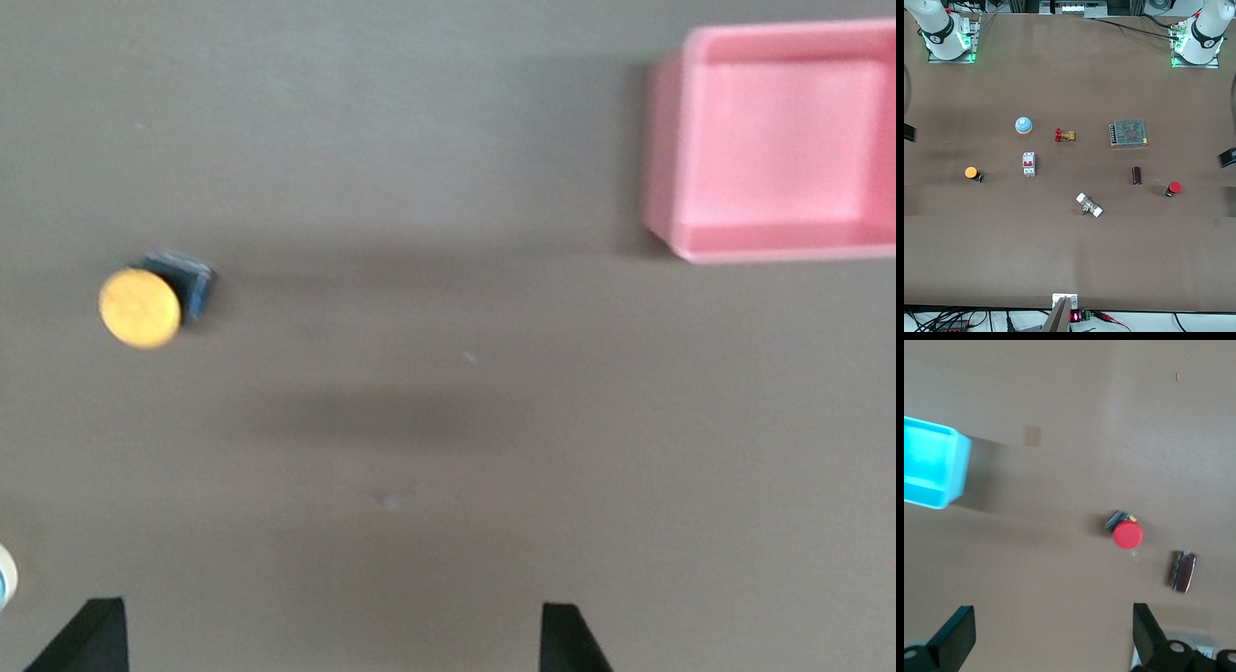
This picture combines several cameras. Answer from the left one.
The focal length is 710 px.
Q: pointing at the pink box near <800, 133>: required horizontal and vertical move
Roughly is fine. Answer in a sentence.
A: Lining up the fingers on the pink box near <800, 133> means moving them 0.25m right and 0.17m up.
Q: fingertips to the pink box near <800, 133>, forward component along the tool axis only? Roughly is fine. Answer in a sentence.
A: For the fingertips to be even with the pink box near <800, 133>, the arm must advance 0.26m.
